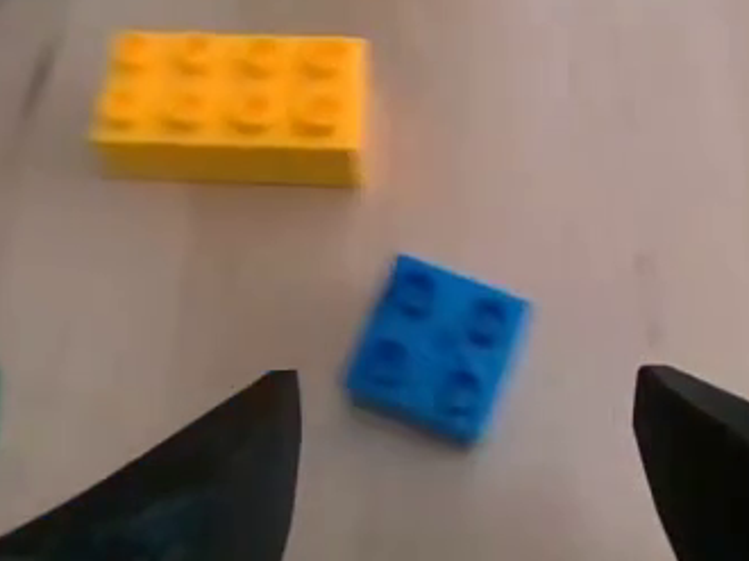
Would the yellow block @ (x=228, y=107) sit on the right once the photo is rotated through 180 degrees?

yes

For the yellow block @ (x=228, y=107) to have a smaller x coordinate than the blue block @ (x=439, y=341), which way must the x-axis increase across the image: right or left?

right

